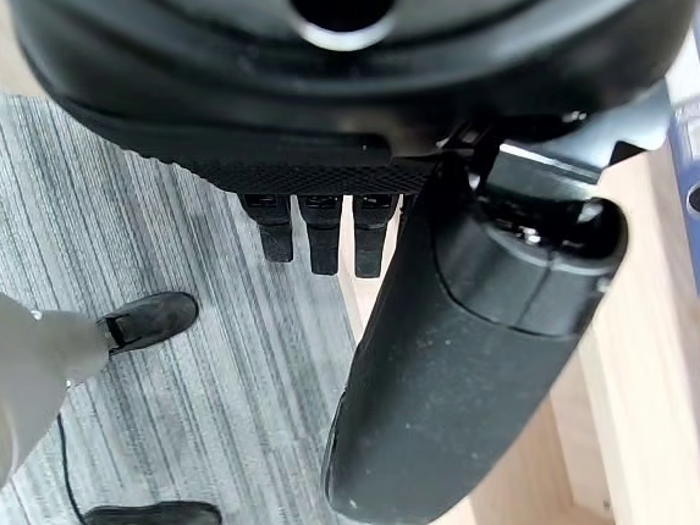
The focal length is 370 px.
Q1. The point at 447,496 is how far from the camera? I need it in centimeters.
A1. About 8.1 centimeters

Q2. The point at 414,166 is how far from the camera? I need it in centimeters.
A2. About 8.2 centimeters

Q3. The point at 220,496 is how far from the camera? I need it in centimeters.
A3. About 57.1 centimeters

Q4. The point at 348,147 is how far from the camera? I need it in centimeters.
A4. About 6.0 centimeters

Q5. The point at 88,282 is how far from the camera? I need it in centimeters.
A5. About 51.8 centimeters

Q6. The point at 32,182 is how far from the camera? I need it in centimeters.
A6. About 50.7 centimeters

